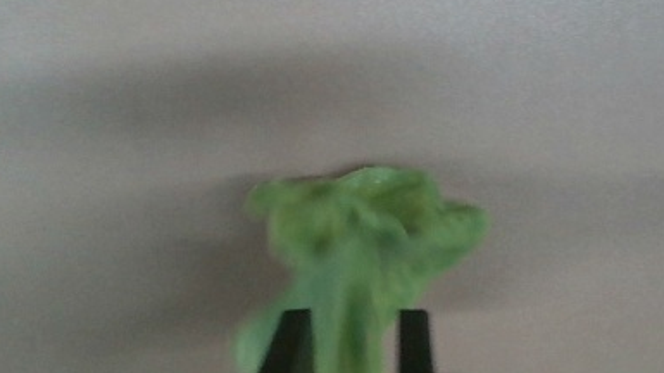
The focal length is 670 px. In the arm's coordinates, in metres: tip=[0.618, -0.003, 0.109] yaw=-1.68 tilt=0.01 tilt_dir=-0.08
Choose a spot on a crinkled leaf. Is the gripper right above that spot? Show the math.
Crinkled leaf: at (369, 223)
Where the gripper would land: (360, 297)
Error right in the image: about 0.003 m
Error up in the image: about 0.018 m
Image right, in the arm's axes = (cos(yaw), sin(yaw)) = (cos(-1.68), sin(-1.68)) = (-0.109, -0.994)
Image up, in the arm's axes = (-sin(yaw), cos(yaw)) = (0.994, -0.109)
Move = error right * image right + error up * image up = 0.003 * (-0.109, -0.994) + 0.018 * (0.994, -0.109) = (0.018, -0.005) m
Target = tip + move = (0.618, -0.003) + (0.018, -0.005) = (0.636, -0.008) m
Length of the move = sqrt(0.018^2 + (-0.005)^2) = 0.019 m
Lined up (within 0.02 m)? 0.019 < 0.02, so yes
